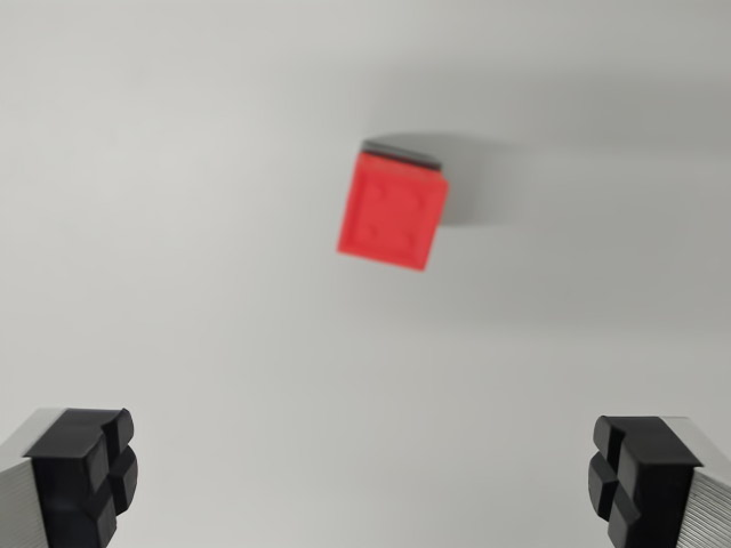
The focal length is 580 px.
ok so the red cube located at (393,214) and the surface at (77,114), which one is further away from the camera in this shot The surface at (77,114)
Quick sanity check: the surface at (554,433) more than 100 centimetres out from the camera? Nope
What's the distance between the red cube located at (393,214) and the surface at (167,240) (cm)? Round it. 20 centimetres
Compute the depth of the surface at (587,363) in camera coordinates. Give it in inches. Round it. 19 inches
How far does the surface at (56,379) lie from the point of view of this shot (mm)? 467 millimetres
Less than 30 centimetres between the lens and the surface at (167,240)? Nope
